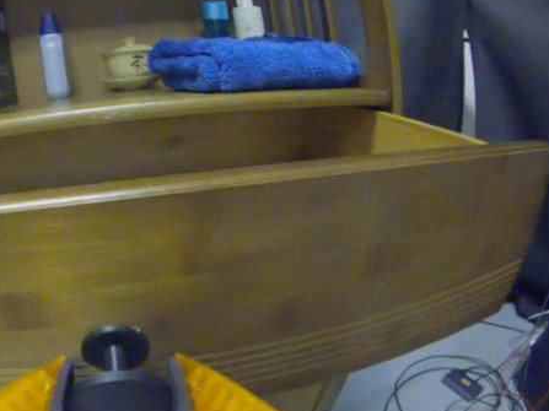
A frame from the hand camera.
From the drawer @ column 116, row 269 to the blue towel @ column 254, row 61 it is 0.255 m.
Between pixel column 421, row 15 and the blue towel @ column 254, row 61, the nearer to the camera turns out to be the blue towel @ column 254, row 61.
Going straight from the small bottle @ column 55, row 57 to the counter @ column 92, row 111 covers 0.267 m.
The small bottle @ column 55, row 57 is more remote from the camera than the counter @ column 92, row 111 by 0.172 m.
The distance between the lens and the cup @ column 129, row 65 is 0.463 m.
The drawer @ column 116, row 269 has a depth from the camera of 0.128 m.
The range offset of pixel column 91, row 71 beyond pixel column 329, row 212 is 0.393 m.
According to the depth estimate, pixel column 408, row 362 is 0.938 m from the camera.
